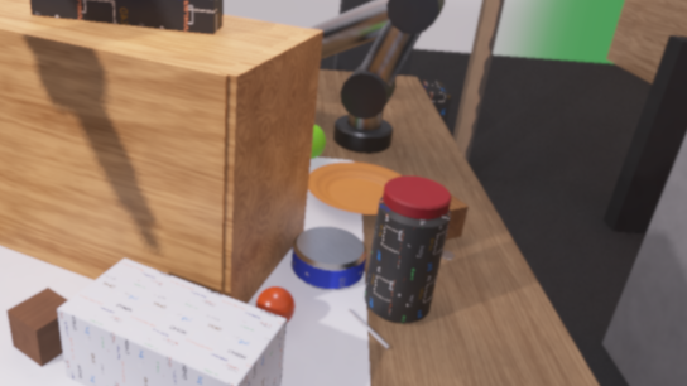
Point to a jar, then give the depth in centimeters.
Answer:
(407,249), 56.5 centimeters

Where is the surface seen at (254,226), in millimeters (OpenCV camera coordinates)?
(-90, 33, 574)

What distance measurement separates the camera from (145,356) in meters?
0.44

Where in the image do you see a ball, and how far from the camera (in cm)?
(277, 302), 56.5 cm

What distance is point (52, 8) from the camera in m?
0.56

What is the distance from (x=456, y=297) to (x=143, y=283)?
34.6cm

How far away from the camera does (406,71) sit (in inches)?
111.59

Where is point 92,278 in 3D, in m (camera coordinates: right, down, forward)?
(-0.271, 0.092, 0.611)

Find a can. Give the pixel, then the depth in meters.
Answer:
(328,257), 0.642 meters

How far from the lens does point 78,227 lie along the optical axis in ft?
1.92

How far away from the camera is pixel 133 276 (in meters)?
0.51

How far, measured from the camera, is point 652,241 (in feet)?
5.70

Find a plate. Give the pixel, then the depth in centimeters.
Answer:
(350,186), 86.4 centimeters

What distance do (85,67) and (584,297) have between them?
2.06 meters

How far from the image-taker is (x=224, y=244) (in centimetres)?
53.4

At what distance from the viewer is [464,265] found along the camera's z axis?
726mm
